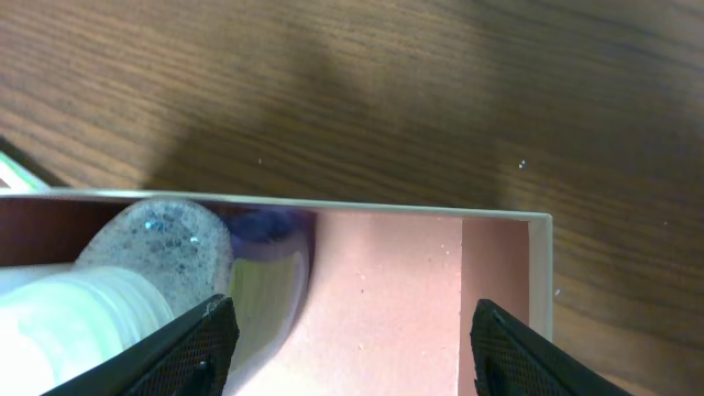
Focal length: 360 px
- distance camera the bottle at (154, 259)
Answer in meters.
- Roughly 0.108m.
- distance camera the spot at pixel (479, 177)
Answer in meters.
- Roughly 0.198m.
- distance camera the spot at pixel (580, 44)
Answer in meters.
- Roughly 0.201m.
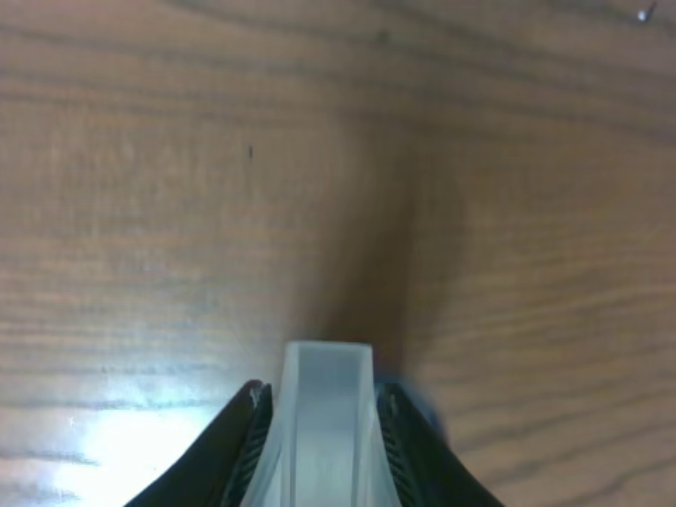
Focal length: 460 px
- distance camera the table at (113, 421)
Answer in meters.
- Roughly 0.220m.
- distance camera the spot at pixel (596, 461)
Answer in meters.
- Roughly 0.236m.
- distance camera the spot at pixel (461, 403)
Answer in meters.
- Roughly 0.231m.
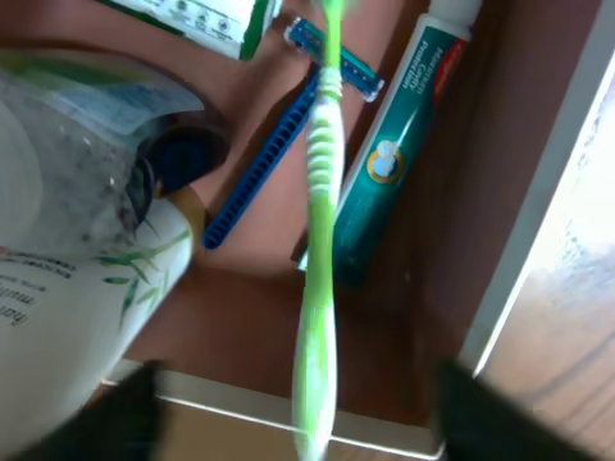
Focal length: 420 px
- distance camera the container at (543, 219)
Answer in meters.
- Roughly 0.105m.
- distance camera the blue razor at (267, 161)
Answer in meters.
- Roughly 0.193m.
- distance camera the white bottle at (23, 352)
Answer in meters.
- Roughly 0.099m.
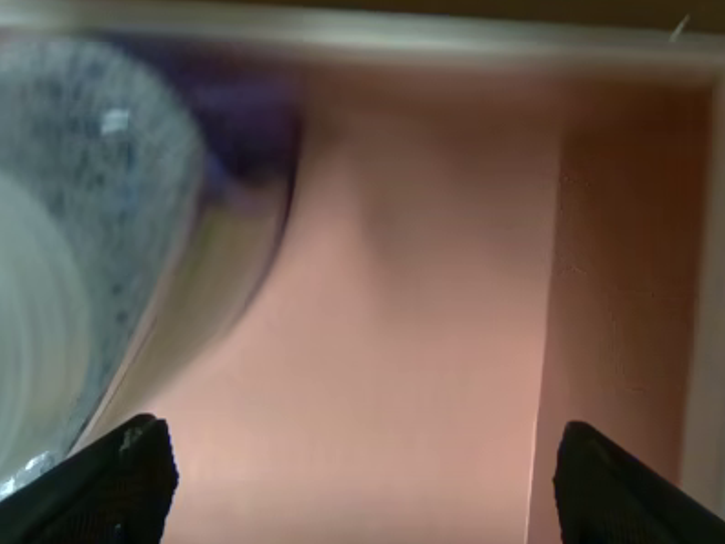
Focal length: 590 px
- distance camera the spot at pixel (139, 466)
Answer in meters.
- Roughly 0.085m.
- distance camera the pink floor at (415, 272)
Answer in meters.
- Roughly 0.178m.
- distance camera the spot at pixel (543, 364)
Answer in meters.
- Roughly 0.181m.
